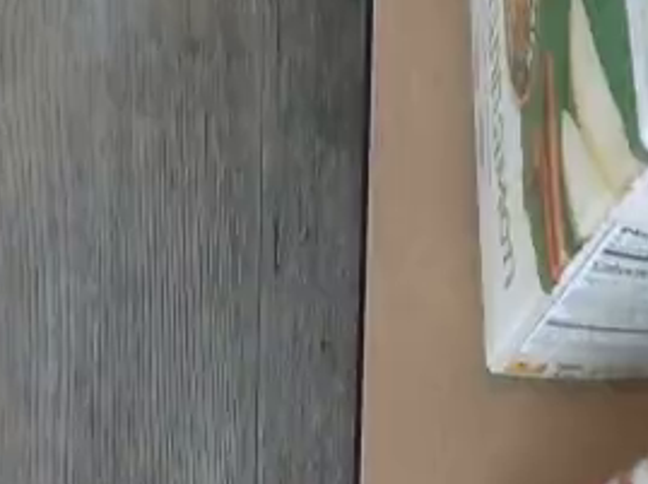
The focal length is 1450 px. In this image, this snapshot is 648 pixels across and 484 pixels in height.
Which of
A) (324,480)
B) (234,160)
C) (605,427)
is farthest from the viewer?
(234,160)

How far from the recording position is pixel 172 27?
463 mm

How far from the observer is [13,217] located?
17.45 inches

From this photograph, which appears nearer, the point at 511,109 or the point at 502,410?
the point at 511,109

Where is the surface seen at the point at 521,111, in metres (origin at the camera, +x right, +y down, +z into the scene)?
(0.038, -0.026, 0.286)

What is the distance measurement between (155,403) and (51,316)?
3.9cm

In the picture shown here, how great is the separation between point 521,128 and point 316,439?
163 mm

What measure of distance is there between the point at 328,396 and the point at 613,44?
0.23 meters

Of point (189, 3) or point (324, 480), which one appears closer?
point (324, 480)

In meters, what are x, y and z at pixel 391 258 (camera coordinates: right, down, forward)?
(0.016, 0.004, 0.360)

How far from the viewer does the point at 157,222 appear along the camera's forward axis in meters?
0.44

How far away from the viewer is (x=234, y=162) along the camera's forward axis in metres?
0.45

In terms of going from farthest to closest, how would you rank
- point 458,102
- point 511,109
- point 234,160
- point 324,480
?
point 234,160
point 324,480
point 458,102
point 511,109

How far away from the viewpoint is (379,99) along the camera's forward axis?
374mm

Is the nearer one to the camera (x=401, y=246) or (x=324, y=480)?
(x=401, y=246)

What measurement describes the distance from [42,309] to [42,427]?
0.04 meters

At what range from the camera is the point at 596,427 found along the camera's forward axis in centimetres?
34.6

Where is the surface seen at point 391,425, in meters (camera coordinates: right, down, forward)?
(0.016, 0.044, 0.346)

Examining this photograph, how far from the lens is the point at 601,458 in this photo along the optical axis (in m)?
0.34

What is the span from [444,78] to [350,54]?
3.63 inches

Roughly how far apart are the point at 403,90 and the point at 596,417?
96 mm

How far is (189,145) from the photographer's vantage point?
0.45m

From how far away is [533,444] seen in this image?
344 mm
